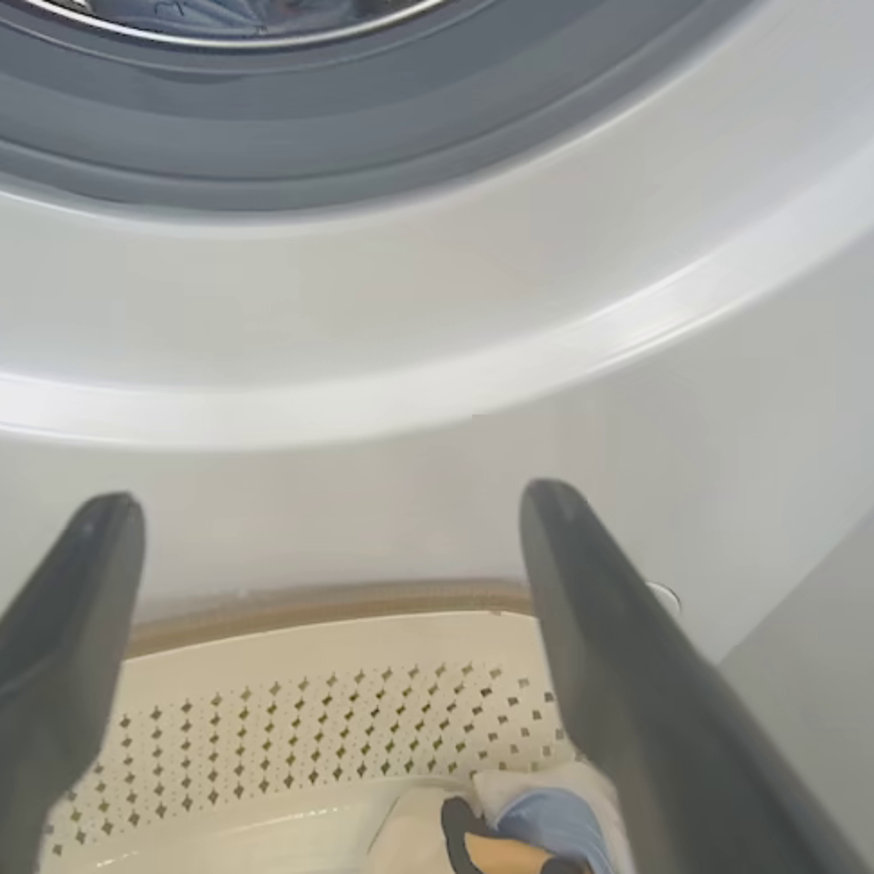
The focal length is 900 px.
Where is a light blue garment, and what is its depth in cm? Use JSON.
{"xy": [545, 819], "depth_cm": 32.7}
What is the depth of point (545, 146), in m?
0.245
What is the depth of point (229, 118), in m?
0.235
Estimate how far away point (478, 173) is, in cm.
25.0
